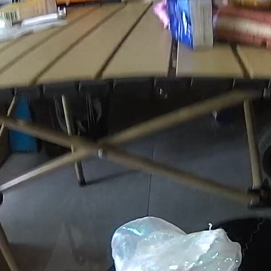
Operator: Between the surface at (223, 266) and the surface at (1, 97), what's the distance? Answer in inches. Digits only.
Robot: 9.6
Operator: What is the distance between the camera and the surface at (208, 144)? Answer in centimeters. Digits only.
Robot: 110.8
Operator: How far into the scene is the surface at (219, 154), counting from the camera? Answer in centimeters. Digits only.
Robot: 105.1
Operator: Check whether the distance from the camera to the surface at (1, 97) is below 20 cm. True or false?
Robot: False
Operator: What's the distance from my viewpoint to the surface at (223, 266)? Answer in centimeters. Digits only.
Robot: 11.3
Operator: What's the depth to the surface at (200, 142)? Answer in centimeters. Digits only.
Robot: 112.0
